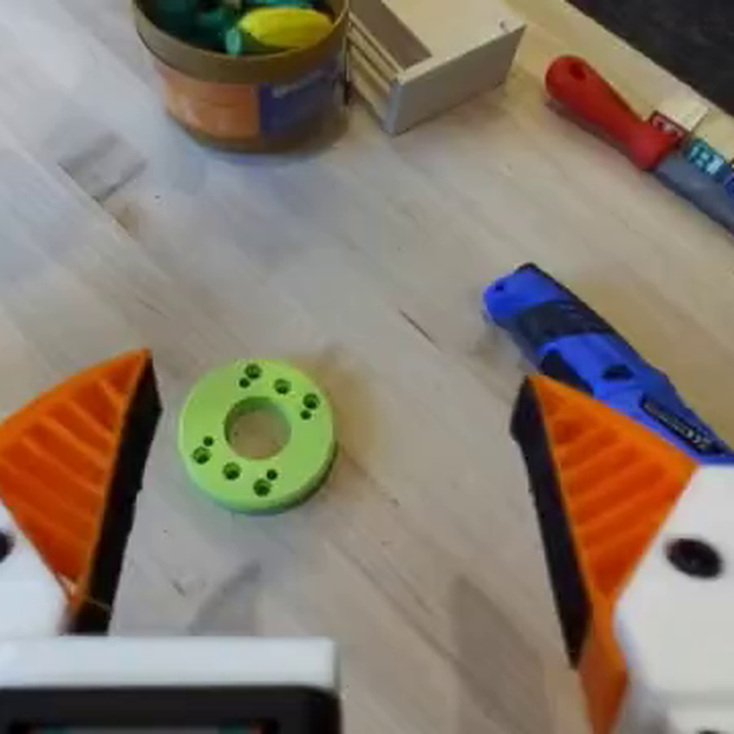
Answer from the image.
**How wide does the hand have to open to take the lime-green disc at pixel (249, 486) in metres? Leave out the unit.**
0.087

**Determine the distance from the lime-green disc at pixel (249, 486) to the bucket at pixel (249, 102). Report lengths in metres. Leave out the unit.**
0.237

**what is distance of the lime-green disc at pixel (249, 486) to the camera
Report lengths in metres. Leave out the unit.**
0.407

